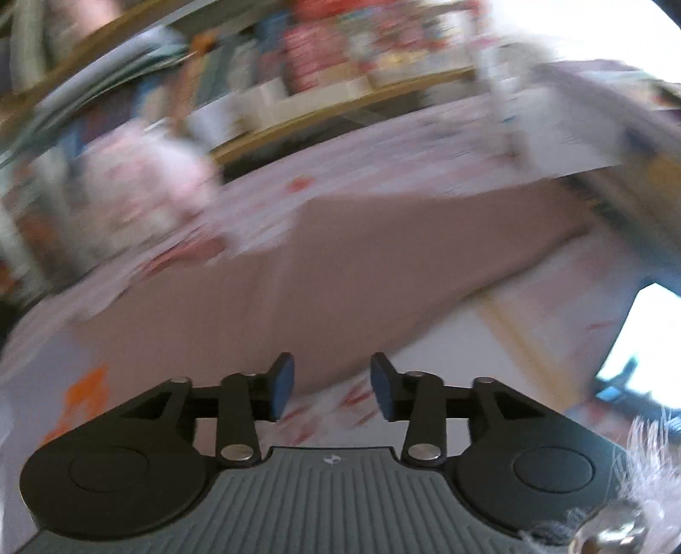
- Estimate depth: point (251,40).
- 380 mm.
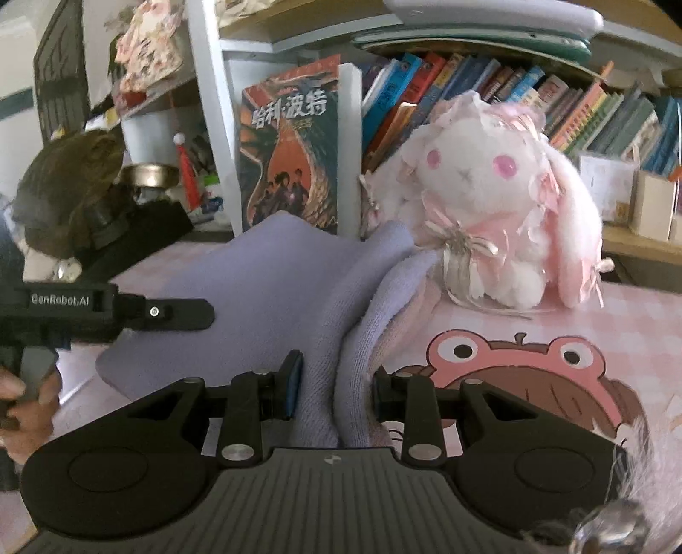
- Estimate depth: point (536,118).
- 195 mm.
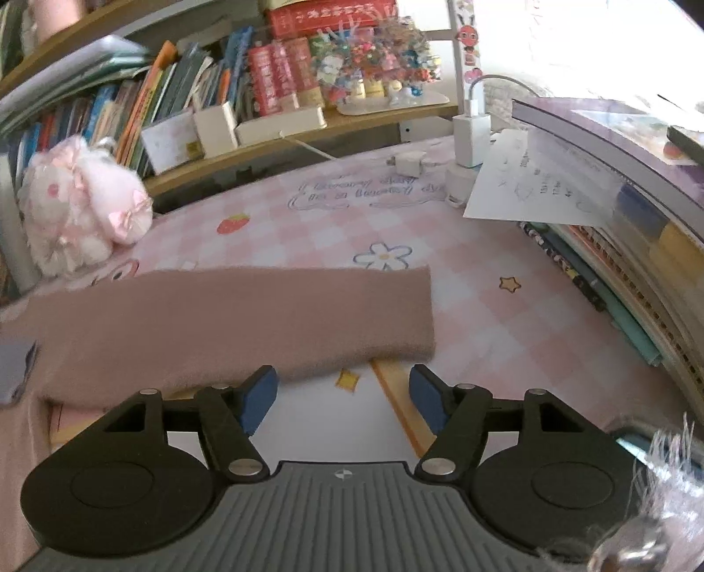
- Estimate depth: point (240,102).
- 394 mm.
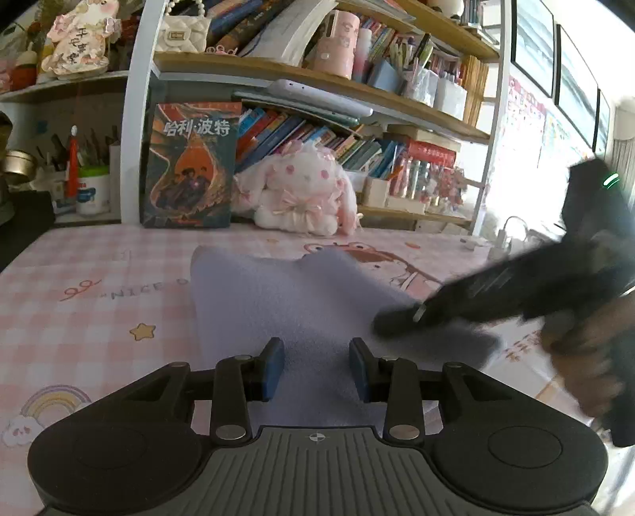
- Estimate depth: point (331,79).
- 514 mm.
